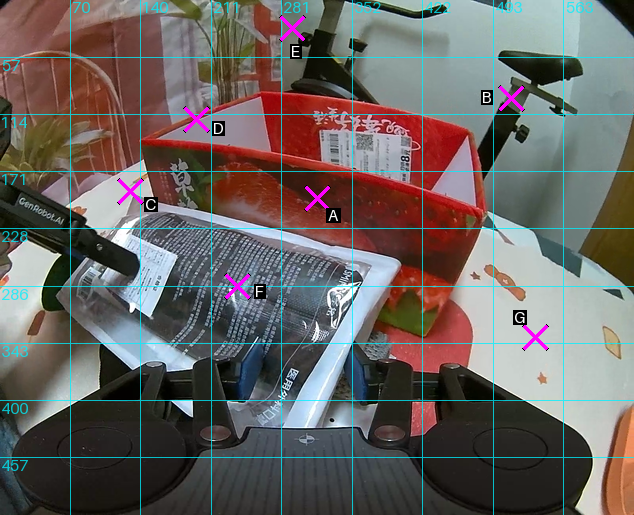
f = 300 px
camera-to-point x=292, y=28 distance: 85.5cm
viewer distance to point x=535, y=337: 22.4cm
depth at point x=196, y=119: 28.9cm
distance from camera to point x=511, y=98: 51.6cm
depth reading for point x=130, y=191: 41.5cm
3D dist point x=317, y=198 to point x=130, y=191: 38.0cm
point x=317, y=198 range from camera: 19.2cm
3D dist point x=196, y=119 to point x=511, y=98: 74.6cm
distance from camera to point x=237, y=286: 17.5cm
